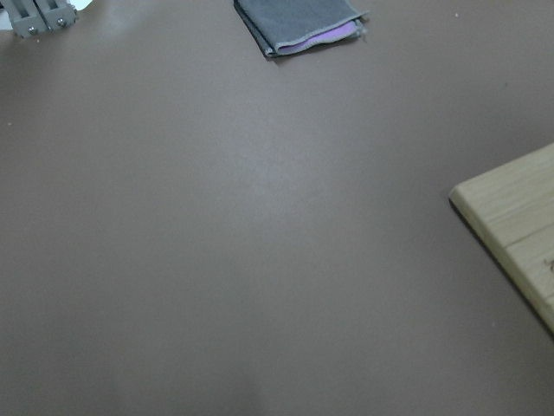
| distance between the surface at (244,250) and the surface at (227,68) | 9 inches |
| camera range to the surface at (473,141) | 15 inches |
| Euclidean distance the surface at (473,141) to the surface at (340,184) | 6 inches |
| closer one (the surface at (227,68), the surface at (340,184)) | the surface at (340,184) |
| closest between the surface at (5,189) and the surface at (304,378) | the surface at (304,378) |
